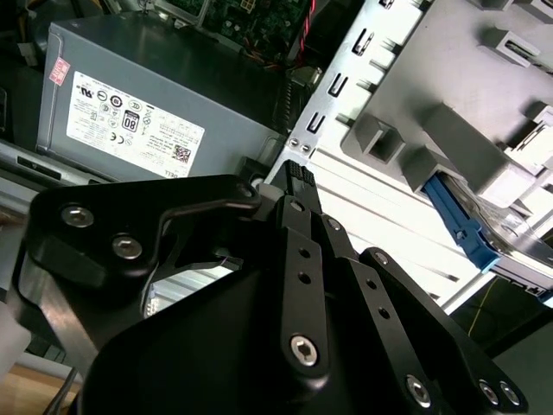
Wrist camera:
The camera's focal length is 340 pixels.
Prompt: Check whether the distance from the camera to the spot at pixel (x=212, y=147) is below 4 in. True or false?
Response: false

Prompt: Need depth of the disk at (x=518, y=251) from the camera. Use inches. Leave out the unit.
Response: 9.9

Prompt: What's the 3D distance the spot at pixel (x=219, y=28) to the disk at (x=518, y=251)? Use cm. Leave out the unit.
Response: 30.2

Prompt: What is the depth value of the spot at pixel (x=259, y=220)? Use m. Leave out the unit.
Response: 0.112

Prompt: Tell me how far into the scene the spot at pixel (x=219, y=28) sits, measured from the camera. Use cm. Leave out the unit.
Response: 29.8

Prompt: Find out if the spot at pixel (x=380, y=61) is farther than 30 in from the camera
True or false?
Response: false

